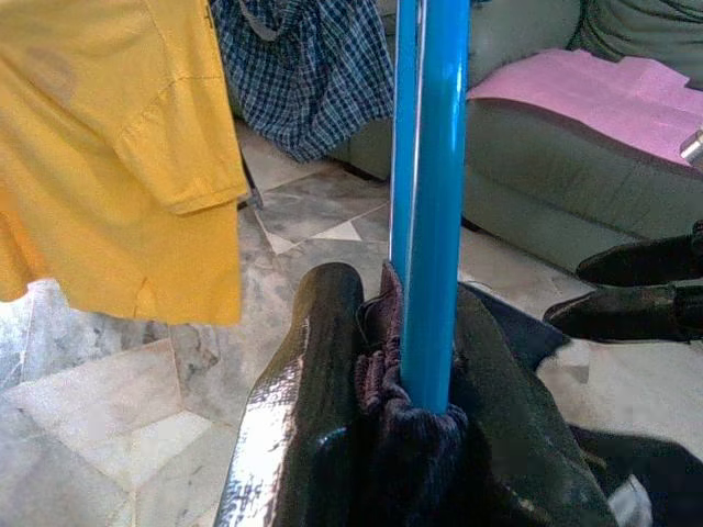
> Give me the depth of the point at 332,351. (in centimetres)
I'd estimate 6.6 cm.
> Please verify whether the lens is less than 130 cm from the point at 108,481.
Yep.
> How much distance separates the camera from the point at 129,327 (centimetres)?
It's roughly 101.9 cm from the lens.
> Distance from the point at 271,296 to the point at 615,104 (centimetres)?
Straight line: 87.8 cm.
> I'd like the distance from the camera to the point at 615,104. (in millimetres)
It's 918 mm away.
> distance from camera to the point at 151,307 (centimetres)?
That's 79.7 cm.
